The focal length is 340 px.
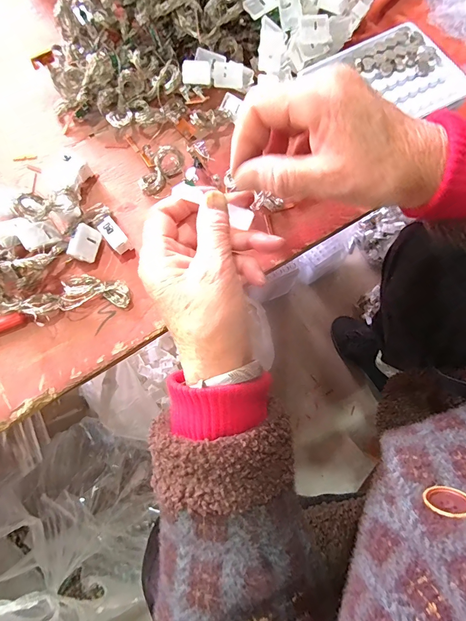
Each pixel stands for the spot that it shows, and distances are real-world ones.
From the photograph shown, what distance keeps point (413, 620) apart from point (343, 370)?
0.655 metres

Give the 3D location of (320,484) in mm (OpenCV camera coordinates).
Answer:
(186, 369, 716)

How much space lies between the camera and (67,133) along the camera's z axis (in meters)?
0.318

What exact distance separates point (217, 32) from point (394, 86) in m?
0.167

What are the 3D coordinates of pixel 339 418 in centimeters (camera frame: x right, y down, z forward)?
(23.7, 24.1, 75.3)

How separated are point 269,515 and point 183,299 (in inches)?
5.45

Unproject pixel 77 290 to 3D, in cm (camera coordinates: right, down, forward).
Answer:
(-12.0, -1.6, 26.0)

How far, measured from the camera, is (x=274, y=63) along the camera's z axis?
29.7cm

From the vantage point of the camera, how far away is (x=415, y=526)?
6.70 inches

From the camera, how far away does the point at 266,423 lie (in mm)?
203

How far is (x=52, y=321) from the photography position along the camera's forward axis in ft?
0.866

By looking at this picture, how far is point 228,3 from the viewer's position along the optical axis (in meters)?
0.297

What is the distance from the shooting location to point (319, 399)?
768 mm

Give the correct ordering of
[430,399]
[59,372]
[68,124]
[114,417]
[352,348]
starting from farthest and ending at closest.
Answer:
[352,348], [114,417], [430,399], [68,124], [59,372]

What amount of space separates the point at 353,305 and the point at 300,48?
1.991ft

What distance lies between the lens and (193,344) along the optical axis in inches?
7.58

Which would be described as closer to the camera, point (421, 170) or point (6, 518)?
point (421, 170)

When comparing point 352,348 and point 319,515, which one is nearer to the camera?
point 319,515

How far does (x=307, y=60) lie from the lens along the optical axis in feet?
1.007

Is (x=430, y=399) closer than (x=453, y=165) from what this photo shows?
No

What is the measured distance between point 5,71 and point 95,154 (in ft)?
0.445

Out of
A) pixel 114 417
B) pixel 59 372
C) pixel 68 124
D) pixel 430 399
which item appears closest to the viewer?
pixel 59 372

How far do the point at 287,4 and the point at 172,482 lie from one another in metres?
0.390
